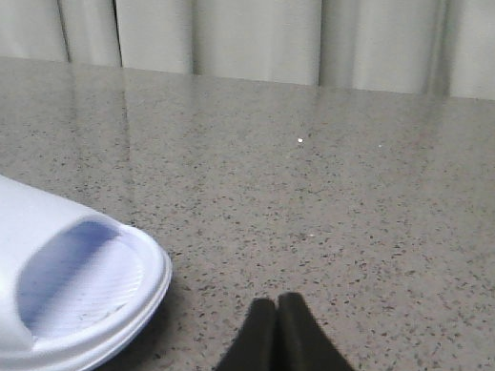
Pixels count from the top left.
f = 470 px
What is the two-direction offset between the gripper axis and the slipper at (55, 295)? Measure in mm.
left by 92 mm and down by 34 mm
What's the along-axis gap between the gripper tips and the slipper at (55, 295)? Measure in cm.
about 7.3 cm
